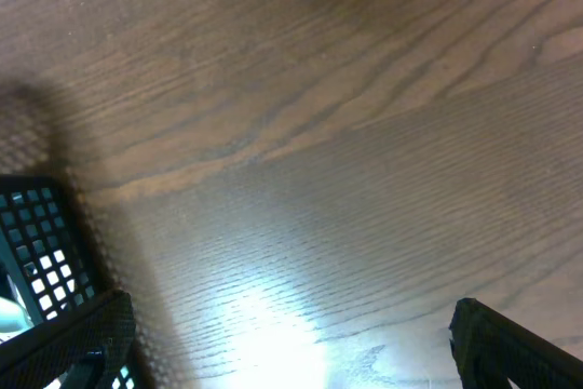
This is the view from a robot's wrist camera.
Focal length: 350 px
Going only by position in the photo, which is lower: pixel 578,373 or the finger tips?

pixel 578,373

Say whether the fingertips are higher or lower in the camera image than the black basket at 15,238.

lower

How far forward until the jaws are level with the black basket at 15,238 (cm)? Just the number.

12.3

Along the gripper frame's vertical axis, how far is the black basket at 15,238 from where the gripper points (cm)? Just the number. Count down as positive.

5.1

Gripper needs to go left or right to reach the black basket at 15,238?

left

